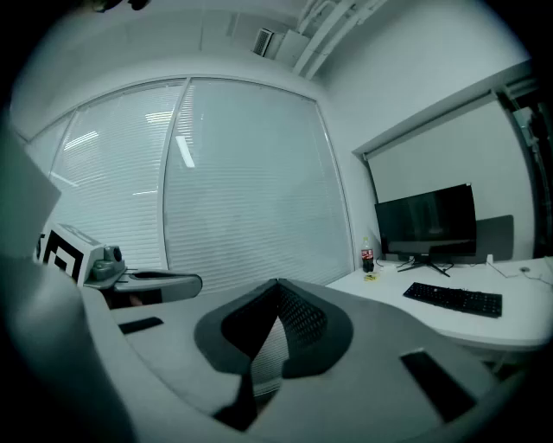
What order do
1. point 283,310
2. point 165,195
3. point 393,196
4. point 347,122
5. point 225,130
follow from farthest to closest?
point 347,122 > point 393,196 > point 225,130 > point 165,195 > point 283,310

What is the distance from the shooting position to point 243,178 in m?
0.749

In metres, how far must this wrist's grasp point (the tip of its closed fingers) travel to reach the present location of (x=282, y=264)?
0.686

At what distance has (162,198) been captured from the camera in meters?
0.570

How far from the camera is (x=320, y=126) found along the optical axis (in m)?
1.094

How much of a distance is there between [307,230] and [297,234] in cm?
7.6

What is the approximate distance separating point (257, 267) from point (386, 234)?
911 millimetres

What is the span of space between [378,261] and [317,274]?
58.3 cm

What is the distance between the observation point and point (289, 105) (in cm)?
100.2

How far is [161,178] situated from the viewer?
576 mm

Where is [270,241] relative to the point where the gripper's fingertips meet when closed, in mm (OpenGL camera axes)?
(-34, -84, -642)

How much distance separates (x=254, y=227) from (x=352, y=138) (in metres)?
1.297

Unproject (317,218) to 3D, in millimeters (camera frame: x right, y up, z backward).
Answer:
(283, -3, -897)

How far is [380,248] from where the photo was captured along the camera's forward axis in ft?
3.575

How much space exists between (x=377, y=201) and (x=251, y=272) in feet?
4.521

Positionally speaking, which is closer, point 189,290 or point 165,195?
point 189,290

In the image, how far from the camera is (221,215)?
0.676 m

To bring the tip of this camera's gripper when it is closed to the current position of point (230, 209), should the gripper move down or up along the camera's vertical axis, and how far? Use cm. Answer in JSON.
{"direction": "up", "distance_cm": 9.8}

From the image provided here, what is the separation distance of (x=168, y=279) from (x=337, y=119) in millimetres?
1768

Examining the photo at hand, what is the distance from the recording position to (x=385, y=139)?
0.886m

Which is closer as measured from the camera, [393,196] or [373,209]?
[393,196]

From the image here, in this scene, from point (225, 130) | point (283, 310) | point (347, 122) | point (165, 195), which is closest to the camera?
point (283, 310)

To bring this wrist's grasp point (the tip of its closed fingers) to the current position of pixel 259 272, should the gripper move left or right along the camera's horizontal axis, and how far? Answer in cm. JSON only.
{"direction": "left", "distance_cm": 9.1}

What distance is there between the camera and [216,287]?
1.982 feet

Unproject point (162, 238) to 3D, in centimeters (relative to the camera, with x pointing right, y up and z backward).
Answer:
(-59.0, -10.5, -54.9)

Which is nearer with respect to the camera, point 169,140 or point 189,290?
point 189,290

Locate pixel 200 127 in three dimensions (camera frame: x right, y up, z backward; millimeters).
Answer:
(-507, 595, -690)
